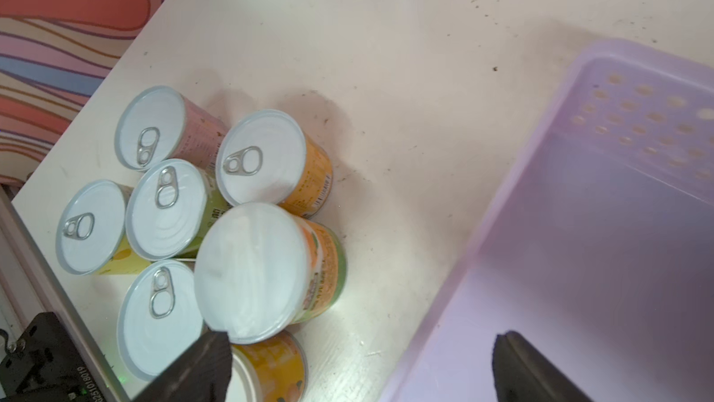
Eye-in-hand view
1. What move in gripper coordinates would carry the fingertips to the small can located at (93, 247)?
224 mm left, 68 mm down and 131 mm forward
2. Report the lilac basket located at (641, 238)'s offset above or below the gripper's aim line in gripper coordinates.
39 mm down
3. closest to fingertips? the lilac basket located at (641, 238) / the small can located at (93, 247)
the lilac basket
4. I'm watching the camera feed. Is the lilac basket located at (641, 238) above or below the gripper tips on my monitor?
above
